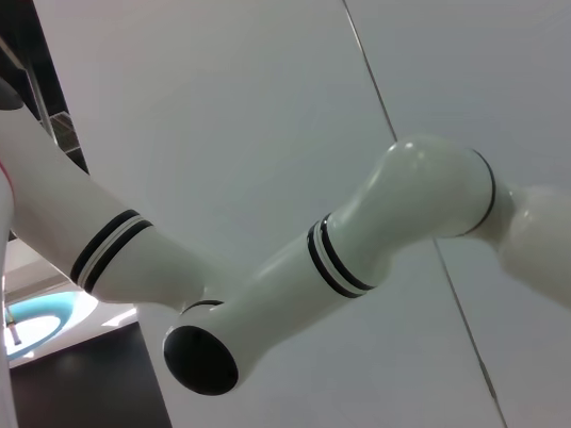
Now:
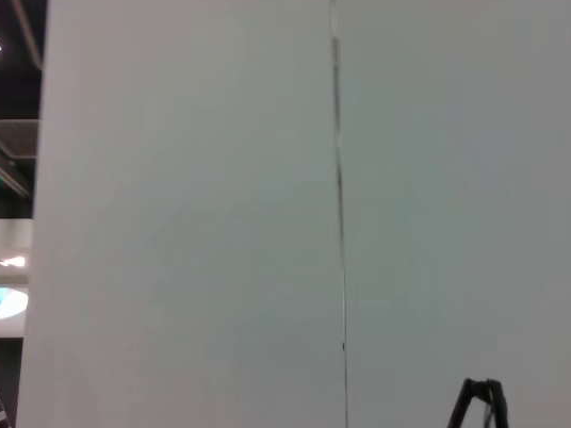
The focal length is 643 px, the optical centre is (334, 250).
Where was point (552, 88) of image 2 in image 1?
out of view
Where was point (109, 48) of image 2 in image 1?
out of view
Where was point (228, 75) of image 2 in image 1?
out of view
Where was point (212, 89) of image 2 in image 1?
out of view
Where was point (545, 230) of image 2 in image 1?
out of view
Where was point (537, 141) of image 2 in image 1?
out of view
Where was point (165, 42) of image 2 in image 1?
out of view
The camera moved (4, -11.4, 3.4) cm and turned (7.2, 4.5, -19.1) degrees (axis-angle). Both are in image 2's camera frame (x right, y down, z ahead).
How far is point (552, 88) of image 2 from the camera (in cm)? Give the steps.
Same point in image 1: out of view, so can't triangulate
Depth ≈ 79.5 cm
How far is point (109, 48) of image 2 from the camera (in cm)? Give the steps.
Same point in image 1: out of view, so can't triangulate
Depth ≈ 78.5 cm
